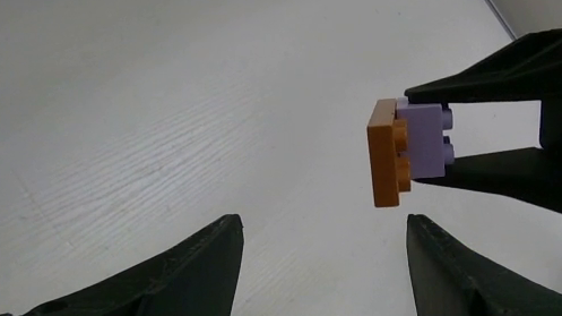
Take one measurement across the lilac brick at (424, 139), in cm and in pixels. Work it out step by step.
Physical span ≈ 3.1 cm
Edge pixels: (423, 104), (427, 177)
Span in the image = √((427 − 423)² + (177 − 104)²) = 73 px
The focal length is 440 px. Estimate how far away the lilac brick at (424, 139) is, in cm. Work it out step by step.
Depth = focal length × physical span ÷ span in the image = 440 × 3.1 ÷ 73 = 18.7 cm
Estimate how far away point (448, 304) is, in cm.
9.0
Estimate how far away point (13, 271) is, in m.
0.296
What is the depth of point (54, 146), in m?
0.333
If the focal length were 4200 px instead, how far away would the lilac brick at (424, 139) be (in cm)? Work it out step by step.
Depth = focal length × physical span ÷ span in the image = 4200 × 3.1 ÷ 73 = 178.4 cm
